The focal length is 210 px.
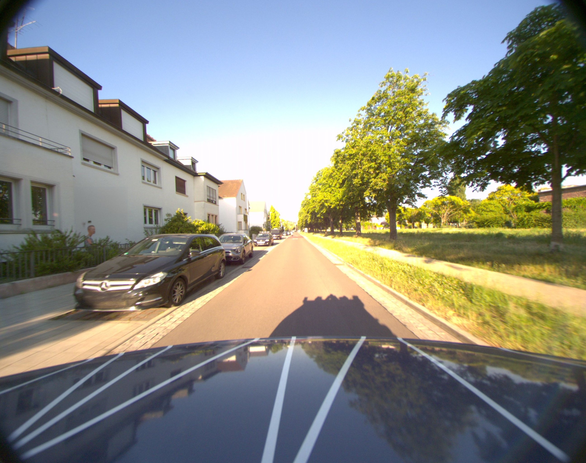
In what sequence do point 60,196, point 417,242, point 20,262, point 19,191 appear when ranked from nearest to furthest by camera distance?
point 20,262, point 19,191, point 60,196, point 417,242

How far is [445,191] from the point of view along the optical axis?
562 inches

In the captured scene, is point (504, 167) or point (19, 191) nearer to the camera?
point (19, 191)

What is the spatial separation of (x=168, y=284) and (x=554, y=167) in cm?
1109

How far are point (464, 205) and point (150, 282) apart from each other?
2744 inches

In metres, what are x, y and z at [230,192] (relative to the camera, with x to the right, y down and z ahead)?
(-11.15, -7.14, 36.13)

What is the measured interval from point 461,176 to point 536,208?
35.8 m

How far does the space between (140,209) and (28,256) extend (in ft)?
26.8

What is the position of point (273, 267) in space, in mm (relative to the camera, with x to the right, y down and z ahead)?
(-990, 1609, 9846)

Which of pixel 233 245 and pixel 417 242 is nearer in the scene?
pixel 233 245

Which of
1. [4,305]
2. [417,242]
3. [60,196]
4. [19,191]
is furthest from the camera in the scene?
[417,242]

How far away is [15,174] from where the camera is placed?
22.1 feet

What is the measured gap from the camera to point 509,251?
8.55m

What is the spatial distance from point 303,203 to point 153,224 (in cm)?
3584

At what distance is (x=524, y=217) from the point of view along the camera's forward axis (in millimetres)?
28030

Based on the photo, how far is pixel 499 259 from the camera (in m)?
7.12

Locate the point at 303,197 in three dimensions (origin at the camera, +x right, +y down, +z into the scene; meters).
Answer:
(2.11, -8.41, 47.46)

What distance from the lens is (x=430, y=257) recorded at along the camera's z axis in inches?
372

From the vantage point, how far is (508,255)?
7.81 m

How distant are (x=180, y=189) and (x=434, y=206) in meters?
60.8

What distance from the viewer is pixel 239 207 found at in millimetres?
36836

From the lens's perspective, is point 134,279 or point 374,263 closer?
point 134,279

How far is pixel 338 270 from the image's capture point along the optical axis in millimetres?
8336
